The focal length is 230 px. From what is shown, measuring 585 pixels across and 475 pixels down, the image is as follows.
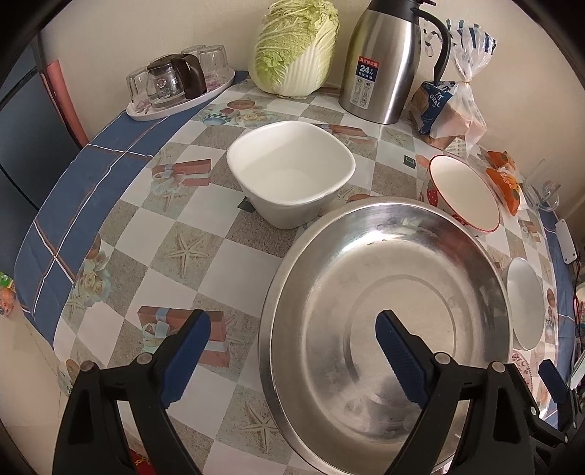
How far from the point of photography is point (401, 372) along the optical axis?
0.253 feet

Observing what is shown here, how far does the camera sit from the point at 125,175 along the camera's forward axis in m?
0.258

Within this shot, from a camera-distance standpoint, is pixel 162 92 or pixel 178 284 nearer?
pixel 178 284

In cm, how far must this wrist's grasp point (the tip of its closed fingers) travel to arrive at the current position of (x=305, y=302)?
3.4

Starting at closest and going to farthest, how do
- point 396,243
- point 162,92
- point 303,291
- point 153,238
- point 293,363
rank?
point 293,363 < point 303,291 < point 396,243 < point 153,238 < point 162,92

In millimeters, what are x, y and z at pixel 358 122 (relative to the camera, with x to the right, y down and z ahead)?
(115, -223, 329)

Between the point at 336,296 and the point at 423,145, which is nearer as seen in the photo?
the point at 336,296

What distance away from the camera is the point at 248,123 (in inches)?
12.16

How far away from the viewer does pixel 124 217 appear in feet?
0.741

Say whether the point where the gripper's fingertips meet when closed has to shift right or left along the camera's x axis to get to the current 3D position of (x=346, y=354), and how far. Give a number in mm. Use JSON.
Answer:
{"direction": "right", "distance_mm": 41}

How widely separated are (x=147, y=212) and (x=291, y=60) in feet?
1.022

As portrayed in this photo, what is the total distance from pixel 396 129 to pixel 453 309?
322mm

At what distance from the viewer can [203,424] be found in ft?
0.458

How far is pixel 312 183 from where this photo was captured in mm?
253

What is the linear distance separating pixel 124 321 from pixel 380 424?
251 millimetres

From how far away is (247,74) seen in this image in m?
0.415

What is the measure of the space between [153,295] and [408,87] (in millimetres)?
482

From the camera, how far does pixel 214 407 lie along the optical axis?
14.9cm

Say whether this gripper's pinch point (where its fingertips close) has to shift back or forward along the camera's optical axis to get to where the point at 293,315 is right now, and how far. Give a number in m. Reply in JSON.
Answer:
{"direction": "forward", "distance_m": 0.021}

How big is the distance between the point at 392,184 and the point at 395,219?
108 mm

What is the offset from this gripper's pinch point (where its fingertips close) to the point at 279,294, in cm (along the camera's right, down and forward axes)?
(-0.7, -0.8, 0.4)

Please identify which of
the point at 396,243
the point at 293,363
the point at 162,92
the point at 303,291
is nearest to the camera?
the point at 293,363

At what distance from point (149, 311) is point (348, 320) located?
0.601ft

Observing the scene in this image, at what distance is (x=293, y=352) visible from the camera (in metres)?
0.144

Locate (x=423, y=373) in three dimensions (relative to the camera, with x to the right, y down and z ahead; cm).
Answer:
(4.8, 4.4, 6.2)

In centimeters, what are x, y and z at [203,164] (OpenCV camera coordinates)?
(-11.7, -11.5, 26.5)

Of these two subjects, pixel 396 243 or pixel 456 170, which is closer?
pixel 396 243
